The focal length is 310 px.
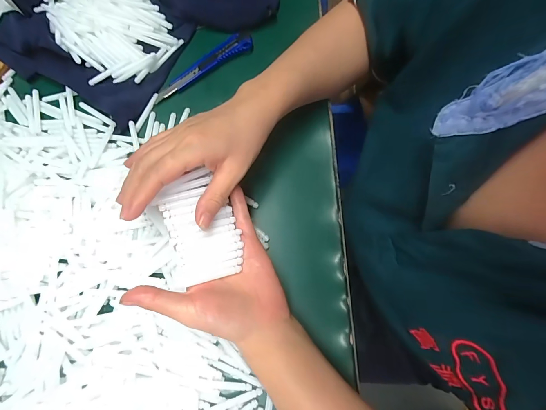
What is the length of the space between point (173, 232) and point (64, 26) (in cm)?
29.9

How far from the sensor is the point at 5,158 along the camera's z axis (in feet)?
0.988

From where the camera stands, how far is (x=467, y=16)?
0.204 m

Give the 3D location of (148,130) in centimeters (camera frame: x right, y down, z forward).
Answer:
(-14.4, -8.5, 34.1)

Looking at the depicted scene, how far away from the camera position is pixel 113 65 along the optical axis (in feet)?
1.141

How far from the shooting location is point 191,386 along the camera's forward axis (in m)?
0.268

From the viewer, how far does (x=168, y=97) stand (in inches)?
13.74

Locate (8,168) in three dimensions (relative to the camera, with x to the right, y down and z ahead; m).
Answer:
(-0.280, -0.039, 0.298)

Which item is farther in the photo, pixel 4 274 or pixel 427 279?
pixel 4 274

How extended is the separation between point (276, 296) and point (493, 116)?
18.4 cm

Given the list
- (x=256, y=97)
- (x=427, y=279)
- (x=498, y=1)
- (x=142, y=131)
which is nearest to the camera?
(x=498, y=1)

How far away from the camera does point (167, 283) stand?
0.289 meters

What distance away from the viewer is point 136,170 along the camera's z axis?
24.2 centimetres

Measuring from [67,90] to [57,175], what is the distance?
10.9 centimetres

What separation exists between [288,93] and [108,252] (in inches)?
9.11

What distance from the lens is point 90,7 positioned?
344 mm

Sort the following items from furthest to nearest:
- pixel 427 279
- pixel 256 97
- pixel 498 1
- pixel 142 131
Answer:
pixel 142 131, pixel 256 97, pixel 427 279, pixel 498 1

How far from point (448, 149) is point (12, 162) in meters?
0.396

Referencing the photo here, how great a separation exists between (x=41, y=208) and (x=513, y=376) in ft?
1.304

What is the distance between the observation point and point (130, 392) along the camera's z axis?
10.23 inches

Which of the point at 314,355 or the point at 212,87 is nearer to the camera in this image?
the point at 314,355

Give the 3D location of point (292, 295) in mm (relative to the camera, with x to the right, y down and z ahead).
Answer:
(18, 91, 317)

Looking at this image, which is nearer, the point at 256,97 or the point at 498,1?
the point at 498,1
